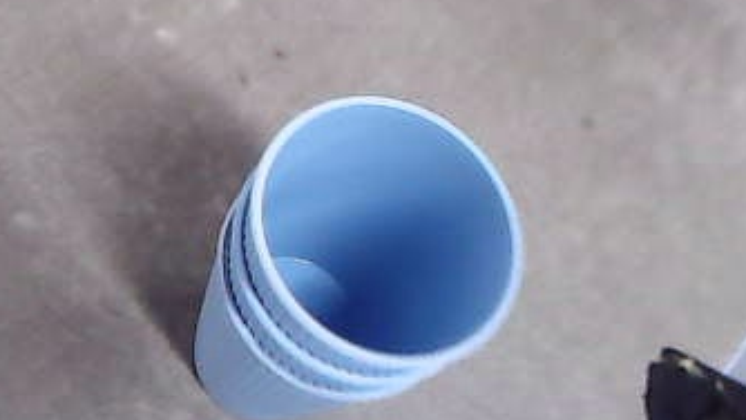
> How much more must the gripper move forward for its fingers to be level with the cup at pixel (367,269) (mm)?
230 millimetres
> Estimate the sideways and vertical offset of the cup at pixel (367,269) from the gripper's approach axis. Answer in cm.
2.1 centimetres right, 9.2 centimetres down
